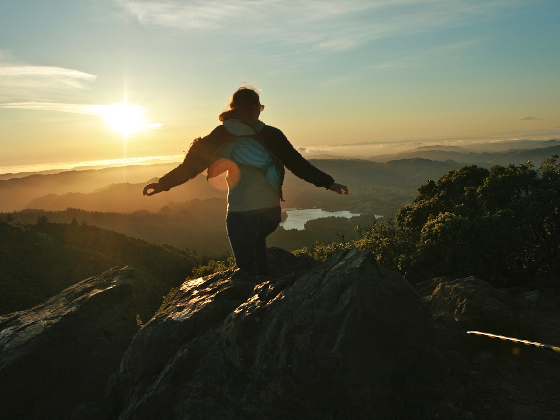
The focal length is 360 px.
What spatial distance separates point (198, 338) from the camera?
3.95 m

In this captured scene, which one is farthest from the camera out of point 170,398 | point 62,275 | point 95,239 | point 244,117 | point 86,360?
point 95,239

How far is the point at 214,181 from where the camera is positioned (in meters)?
4.68

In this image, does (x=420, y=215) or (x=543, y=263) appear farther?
(x=420, y=215)

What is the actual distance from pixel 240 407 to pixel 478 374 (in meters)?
3.04

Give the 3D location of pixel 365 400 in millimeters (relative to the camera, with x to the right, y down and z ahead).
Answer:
(701, 1562, 2990)

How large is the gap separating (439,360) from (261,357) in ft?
5.29

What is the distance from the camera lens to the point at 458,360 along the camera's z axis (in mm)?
4180

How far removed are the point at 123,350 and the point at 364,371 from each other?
3.87 m

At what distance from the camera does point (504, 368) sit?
4.95m

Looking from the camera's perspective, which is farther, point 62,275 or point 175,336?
point 62,275

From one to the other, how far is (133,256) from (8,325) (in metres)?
63.8

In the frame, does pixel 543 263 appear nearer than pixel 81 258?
Yes

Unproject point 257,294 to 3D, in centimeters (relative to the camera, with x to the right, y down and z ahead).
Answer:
(-26, 96, 412)

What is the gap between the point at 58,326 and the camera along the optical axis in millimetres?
5227

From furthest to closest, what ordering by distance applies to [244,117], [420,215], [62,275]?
1. [62,275]
2. [420,215]
3. [244,117]

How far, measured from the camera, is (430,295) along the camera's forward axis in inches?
289

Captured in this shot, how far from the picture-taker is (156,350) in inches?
161

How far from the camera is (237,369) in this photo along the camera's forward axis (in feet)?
11.3

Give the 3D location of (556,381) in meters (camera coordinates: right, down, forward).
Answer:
(3.49, 2.17, 4.64)

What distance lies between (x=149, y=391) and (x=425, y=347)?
107 inches

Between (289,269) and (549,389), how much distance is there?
191 inches

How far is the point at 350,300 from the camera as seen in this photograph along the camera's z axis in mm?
3253
